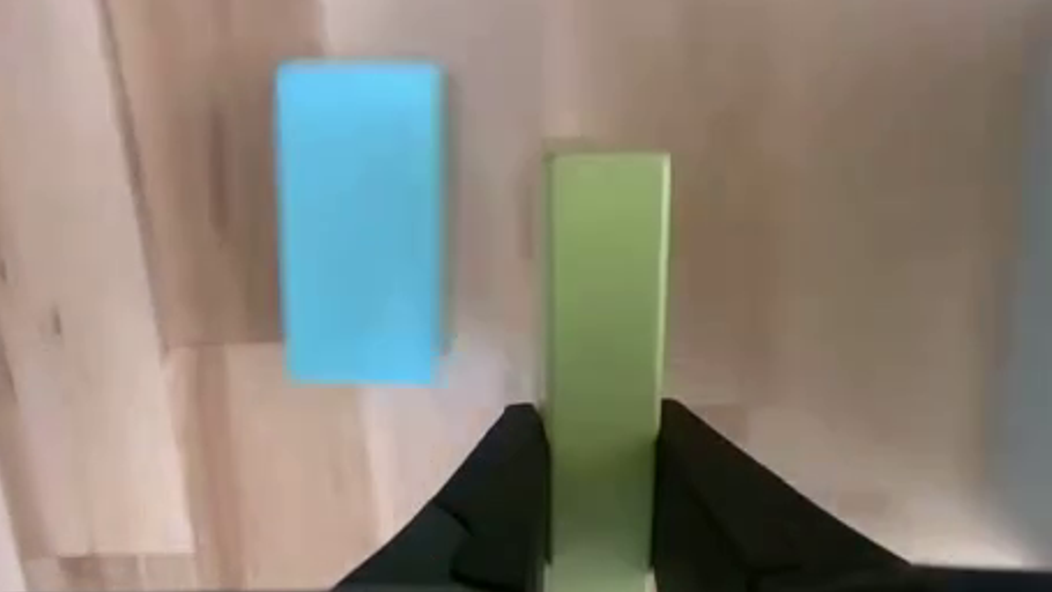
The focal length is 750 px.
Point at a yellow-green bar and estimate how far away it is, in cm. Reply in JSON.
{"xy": [609, 186], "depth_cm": 8.5}
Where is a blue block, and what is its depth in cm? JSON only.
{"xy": [361, 123], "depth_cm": 13.7}
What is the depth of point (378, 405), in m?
0.16
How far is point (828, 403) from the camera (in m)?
0.16
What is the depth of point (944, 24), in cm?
14.3
